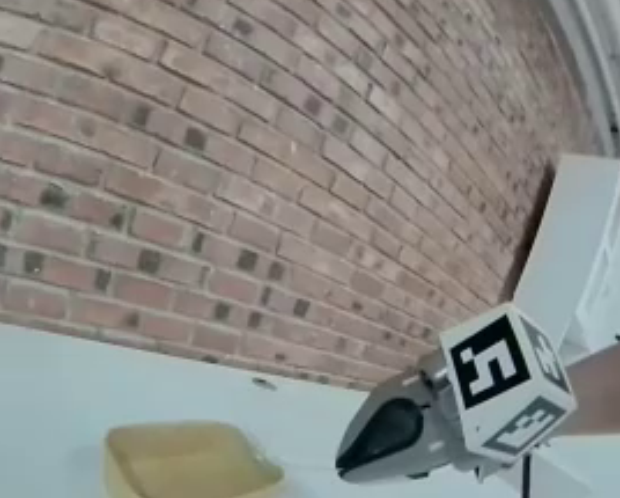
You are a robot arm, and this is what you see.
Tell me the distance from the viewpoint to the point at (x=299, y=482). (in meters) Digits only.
0.367
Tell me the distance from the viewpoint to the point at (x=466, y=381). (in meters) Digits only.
0.222
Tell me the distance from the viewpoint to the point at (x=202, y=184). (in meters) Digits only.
0.651
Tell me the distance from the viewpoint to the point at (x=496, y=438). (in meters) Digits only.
0.189
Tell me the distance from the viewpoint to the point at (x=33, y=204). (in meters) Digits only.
0.482
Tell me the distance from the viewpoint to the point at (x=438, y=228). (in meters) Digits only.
1.081
